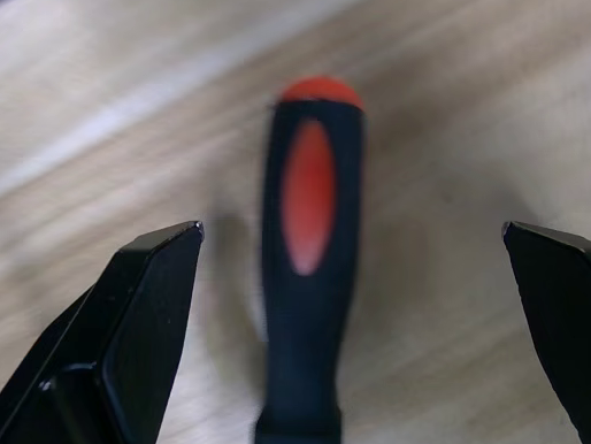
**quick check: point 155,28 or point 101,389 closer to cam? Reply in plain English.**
I'd say point 101,389.

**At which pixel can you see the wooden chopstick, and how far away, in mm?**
This photo doesn't show any wooden chopstick.

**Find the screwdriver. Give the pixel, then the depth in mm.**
302,272, 102 mm

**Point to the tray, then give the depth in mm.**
This photo doesn't show any tray.

